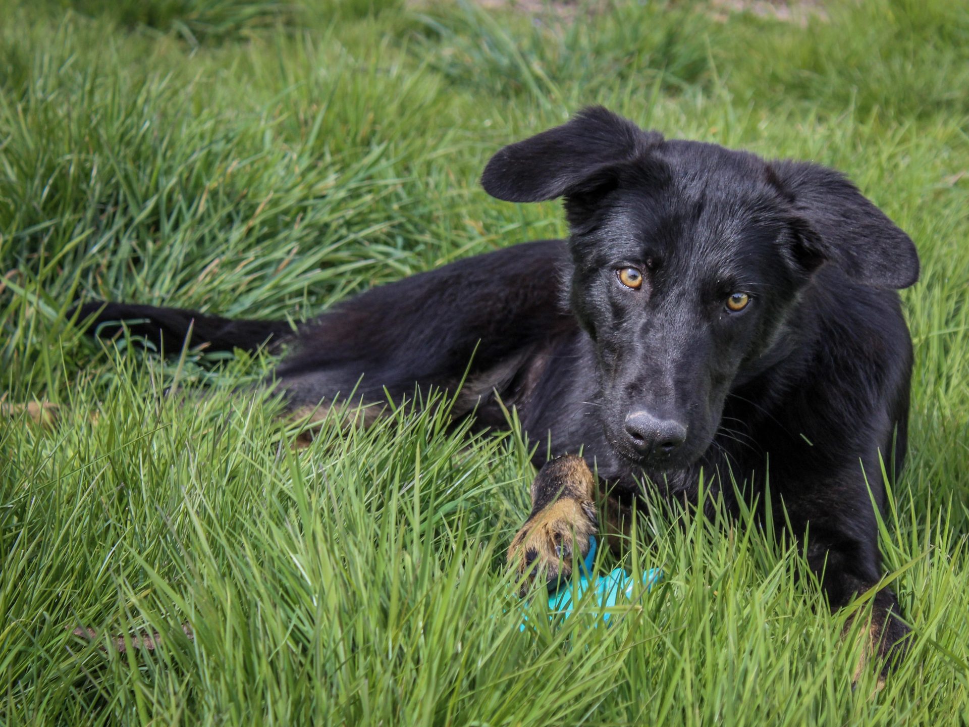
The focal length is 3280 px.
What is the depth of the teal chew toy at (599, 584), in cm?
204.0
